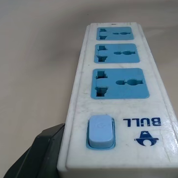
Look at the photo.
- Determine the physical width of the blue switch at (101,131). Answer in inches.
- 0.5 in.
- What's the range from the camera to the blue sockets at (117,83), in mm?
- 120 mm.
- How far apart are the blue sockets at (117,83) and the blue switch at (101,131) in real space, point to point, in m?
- 0.046 m.
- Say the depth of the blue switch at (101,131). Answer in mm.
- 85 mm.
